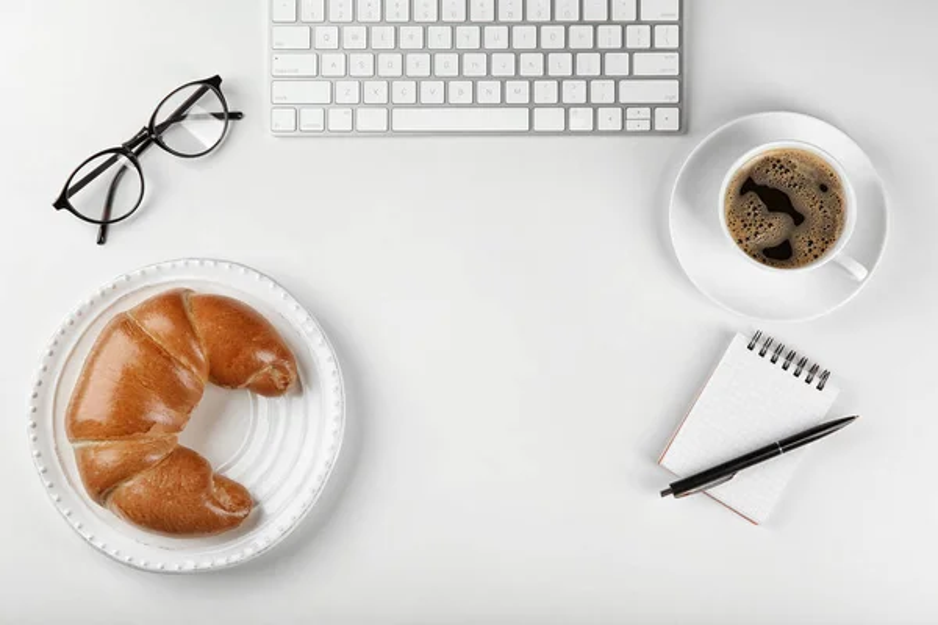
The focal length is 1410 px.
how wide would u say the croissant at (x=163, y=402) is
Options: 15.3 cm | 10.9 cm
15.3 cm
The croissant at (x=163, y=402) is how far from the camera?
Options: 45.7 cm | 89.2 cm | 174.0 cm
89.2 cm
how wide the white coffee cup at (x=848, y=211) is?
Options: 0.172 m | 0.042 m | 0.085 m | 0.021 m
0.085 m
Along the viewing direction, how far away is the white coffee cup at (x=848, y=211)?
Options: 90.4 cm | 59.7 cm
90.4 cm
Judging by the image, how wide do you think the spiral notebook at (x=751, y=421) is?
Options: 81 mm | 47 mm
81 mm
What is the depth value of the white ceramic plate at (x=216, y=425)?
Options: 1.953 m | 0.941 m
0.941 m
